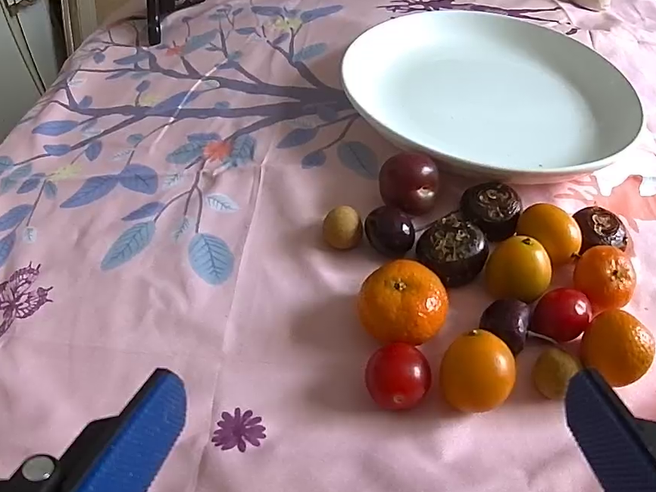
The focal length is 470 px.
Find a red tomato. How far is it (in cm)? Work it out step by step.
Position in the image: (396, 371)
Edges: (365, 376), (431, 376)
Size in pixels = 431 − 365 = 66 px
Real size ≈ 3.0 cm
Distance from the camera = focal length × real size ÷ size in pixels = 470 × 3.0 ÷ 66 = 21.4 cm
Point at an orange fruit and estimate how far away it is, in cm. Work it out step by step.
Position in the image: (401, 302)
Edges: (357, 299), (447, 304)
Size in pixels = √((447 − 357)² + (304 − 299)²) = 90 px
Real size ≈ 4.4 cm
Distance from the camera = focal length × real size ÷ size in pixels = 470 × 4.4 ÷ 90 = 23.0 cm
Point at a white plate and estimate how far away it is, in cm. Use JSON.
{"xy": [501, 97], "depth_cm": 37.7}
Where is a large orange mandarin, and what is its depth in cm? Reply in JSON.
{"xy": [602, 274], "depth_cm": 23.2}
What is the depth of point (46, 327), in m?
0.236
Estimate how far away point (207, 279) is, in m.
0.263
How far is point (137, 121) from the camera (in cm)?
38.3
